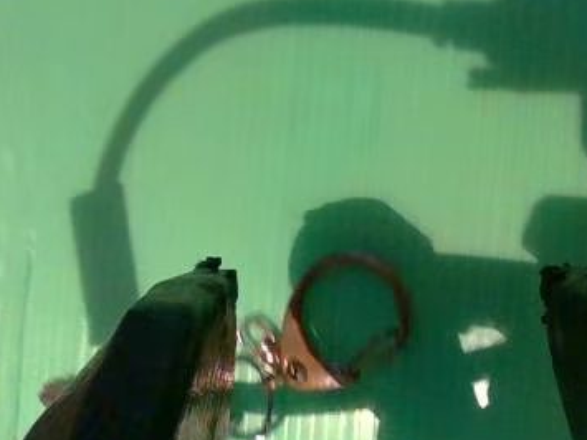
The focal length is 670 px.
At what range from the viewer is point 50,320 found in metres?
0.153

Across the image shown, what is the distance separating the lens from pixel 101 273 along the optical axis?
14.8 cm

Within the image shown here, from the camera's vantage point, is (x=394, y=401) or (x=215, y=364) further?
(x=394, y=401)

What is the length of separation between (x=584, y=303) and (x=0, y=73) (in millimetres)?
134

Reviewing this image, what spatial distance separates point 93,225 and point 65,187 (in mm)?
11

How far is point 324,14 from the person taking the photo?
0.418 ft

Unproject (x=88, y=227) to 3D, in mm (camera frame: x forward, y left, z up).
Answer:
(149, 44, -2)

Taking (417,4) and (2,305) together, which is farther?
(2,305)

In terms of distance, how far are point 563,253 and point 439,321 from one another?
2.5 cm

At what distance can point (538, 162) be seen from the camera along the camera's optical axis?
11.6 centimetres

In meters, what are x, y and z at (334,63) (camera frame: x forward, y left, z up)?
(0.127, -0.008, 0.030)

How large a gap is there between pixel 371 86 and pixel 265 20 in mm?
26

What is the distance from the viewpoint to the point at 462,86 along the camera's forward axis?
0.390 feet

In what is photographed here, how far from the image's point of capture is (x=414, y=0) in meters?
0.121

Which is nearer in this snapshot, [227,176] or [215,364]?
[215,364]

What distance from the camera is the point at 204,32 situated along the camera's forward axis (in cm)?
13.7

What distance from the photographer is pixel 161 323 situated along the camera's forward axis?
3.13 inches

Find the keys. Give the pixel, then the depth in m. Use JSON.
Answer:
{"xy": [333, 325], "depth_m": 0.129}
